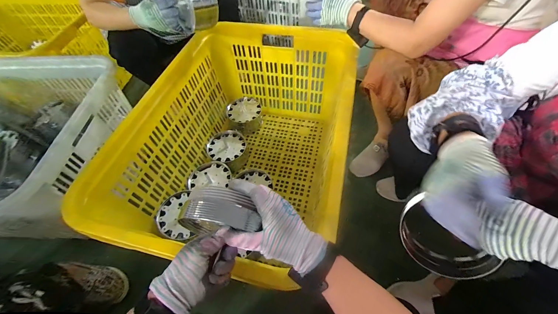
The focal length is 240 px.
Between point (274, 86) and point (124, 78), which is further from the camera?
point (124, 78)

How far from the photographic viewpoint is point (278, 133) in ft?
3.57

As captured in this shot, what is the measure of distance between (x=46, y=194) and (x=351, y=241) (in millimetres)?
934

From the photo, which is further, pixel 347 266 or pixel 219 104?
pixel 219 104

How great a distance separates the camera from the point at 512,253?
0.35m

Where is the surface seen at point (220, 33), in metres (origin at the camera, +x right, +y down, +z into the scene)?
(-0.223, -0.469, 0.912)

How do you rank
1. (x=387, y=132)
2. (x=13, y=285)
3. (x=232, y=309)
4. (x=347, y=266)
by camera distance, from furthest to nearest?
(x=387, y=132) > (x=232, y=309) > (x=13, y=285) > (x=347, y=266)

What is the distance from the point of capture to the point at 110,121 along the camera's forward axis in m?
0.87

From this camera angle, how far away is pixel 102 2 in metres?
0.84

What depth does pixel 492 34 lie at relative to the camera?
62.0cm

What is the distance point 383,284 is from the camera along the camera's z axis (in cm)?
74.3

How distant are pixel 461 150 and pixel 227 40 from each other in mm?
893

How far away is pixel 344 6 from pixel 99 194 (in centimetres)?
84.1

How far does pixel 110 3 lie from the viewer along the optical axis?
0.86 meters

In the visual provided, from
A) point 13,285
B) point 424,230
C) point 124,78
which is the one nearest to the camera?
point 13,285

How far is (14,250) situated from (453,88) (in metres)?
1.43

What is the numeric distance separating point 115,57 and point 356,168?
978 mm

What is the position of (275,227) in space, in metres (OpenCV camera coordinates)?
(-0.005, 0.095, 0.322)

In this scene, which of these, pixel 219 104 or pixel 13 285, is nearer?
pixel 13 285

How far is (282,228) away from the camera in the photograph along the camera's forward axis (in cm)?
32.0

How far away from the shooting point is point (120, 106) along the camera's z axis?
907 millimetres

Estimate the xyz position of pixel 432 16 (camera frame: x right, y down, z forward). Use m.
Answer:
(0.372, -0.339, 0.579)

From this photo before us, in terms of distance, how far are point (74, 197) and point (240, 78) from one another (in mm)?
760
